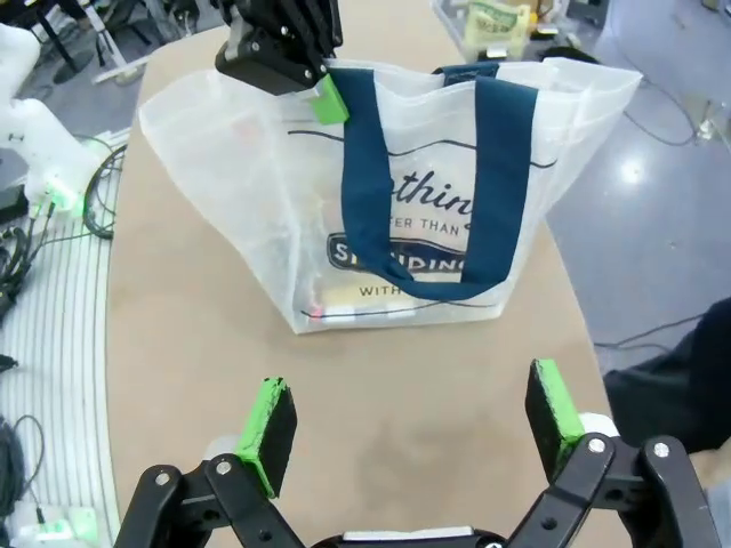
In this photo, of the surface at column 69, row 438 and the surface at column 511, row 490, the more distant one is the surface at column 69, row 438.
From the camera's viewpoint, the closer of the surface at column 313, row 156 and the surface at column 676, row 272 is the surface at column 313, row 156.
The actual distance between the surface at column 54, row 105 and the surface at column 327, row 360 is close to 3001 mm.
